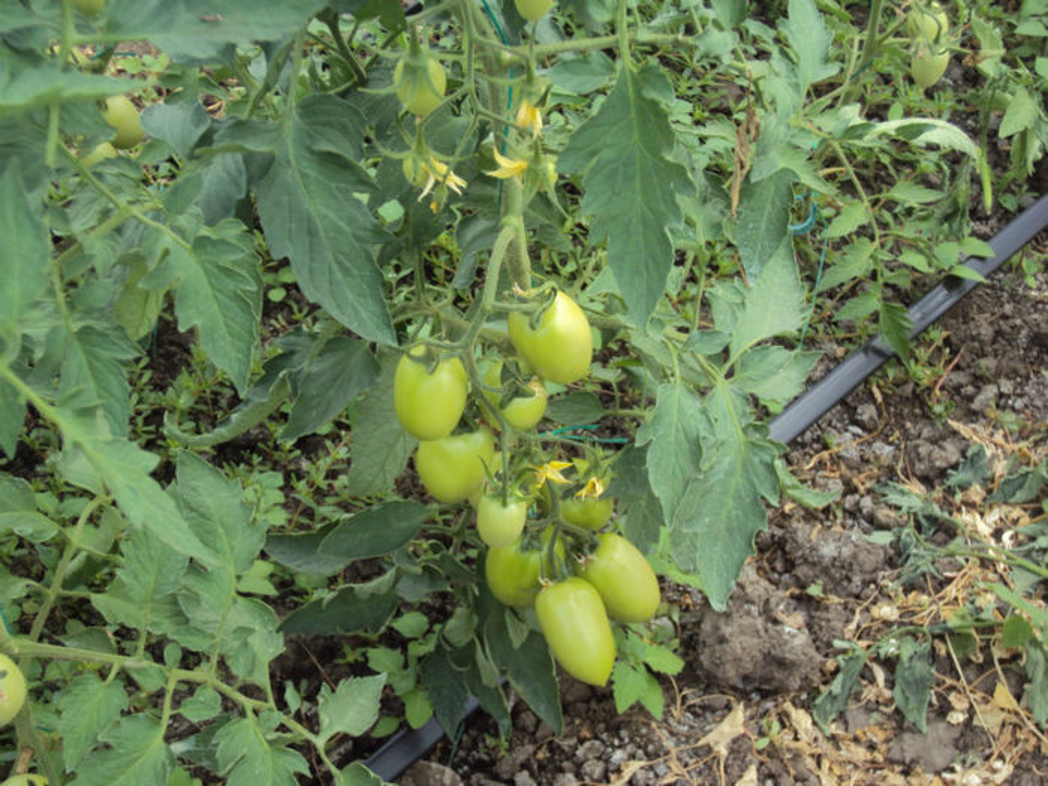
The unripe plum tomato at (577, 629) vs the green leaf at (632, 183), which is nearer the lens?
The green leaf.
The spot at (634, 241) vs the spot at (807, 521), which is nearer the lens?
The spot at (634, 241).
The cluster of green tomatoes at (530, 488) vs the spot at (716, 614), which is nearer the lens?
The cluster of green tomatoes at (530, 488).
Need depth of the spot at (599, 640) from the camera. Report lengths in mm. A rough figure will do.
838 mm.
